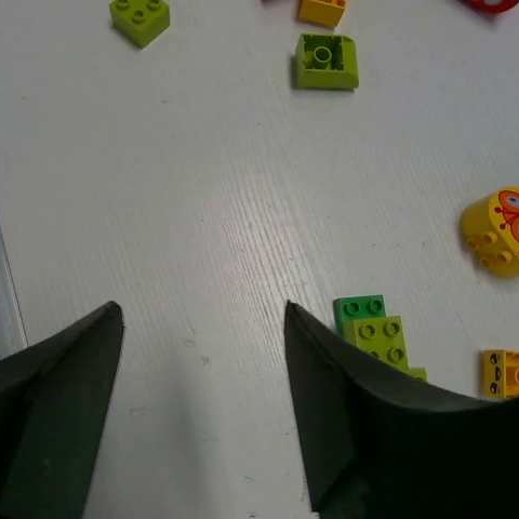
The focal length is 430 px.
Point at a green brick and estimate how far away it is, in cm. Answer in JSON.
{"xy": [140, 21], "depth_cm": 30.4}
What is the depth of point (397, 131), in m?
0.325
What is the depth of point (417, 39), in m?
0.344
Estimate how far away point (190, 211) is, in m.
0.299
